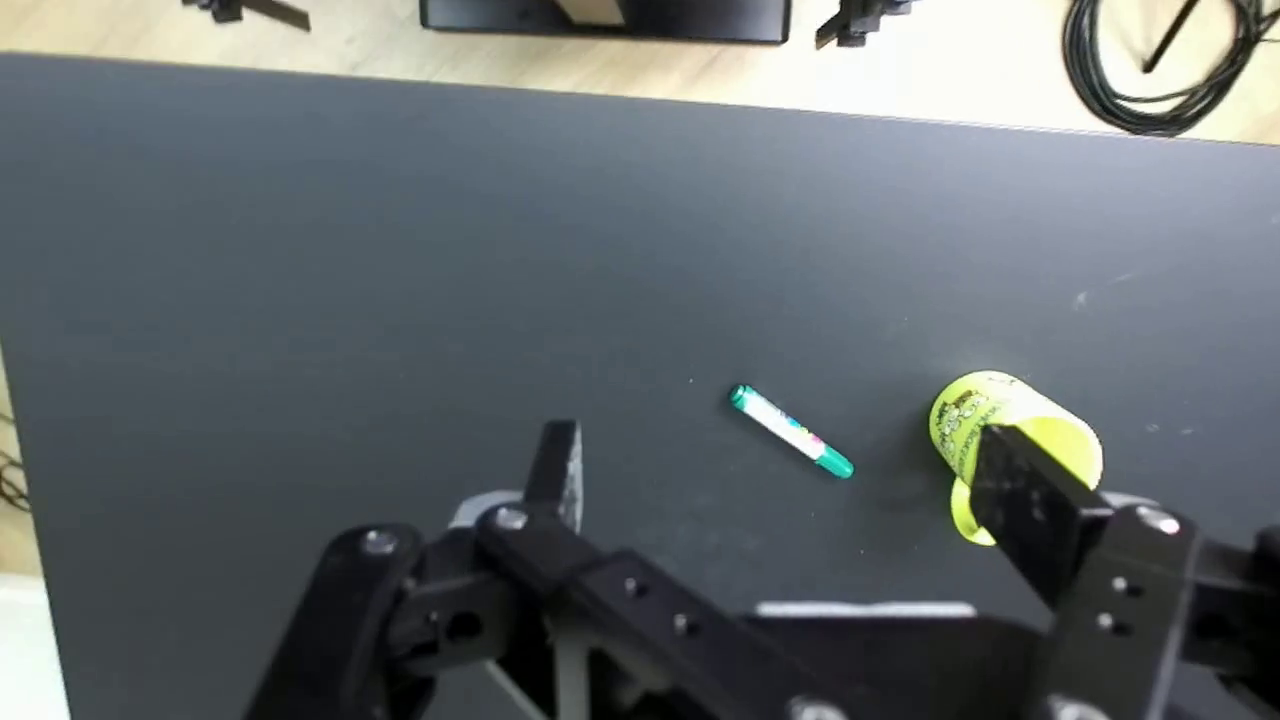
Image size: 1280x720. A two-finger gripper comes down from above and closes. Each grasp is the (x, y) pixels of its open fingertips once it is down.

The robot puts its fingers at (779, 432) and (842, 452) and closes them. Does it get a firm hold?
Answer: No

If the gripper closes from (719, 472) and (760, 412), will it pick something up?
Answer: No

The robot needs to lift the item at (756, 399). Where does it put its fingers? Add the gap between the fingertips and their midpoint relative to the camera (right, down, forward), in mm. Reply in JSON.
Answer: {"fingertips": [[780, 446], [809, 413]], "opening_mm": 37, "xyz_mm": [123, 55, 604]}

